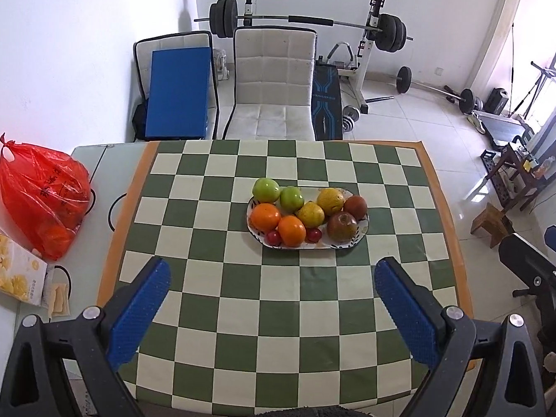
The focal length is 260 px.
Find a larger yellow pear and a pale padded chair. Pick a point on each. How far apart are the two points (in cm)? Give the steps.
Larger yellow pear: at (331, 200), depth ≈ 52.6 cm
Pale padded chair: at (273, 85), depth ≈ 120.3 cm
Difference across the image ≈ 53.8 cm
Depth difference = 120.3 - 52.6 = 67.7 cm
Straight-line distance = sqrt(difference across the image^2 + depth difference^2) = sqrt(53.8^2 + 67.7^2) = 86.5 cm
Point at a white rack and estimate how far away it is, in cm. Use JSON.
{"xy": [364, 56], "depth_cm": 184.4}
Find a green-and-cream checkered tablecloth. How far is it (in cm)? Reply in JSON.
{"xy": [268, 318], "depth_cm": 43.7}
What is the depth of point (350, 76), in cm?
218.1
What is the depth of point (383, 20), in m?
1.497
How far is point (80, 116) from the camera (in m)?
0.703
